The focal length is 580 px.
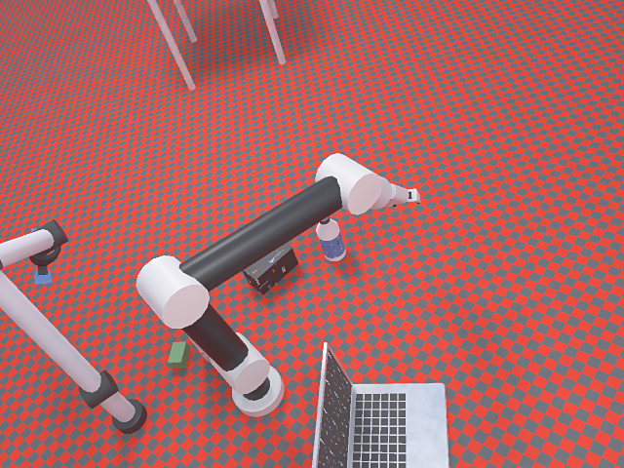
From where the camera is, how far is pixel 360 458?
1.218m

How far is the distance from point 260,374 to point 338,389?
0.173m

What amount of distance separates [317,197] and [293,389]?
0.507 meters

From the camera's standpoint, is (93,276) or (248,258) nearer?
(248,258)

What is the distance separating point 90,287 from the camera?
5.749 feet

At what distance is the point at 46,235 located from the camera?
1.268 metres

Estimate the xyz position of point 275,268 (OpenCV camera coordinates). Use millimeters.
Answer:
(-98, 93, 1558)

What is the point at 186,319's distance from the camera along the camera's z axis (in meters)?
1.028

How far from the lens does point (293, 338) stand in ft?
4.801

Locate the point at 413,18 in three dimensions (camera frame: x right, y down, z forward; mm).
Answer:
(403, -854, 2294)

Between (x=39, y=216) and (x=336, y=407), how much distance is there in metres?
1.375

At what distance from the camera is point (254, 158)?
1.963m

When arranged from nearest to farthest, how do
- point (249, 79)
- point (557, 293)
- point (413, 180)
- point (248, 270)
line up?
1. point (557, 293)
2. point (248, 270)
3. point (413, 180)
4. point (249, 79)

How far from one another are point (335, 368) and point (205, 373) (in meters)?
0.400

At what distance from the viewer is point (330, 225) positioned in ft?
4.951

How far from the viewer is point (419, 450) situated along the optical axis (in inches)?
47.27

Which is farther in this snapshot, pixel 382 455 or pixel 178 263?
pixel 382 455
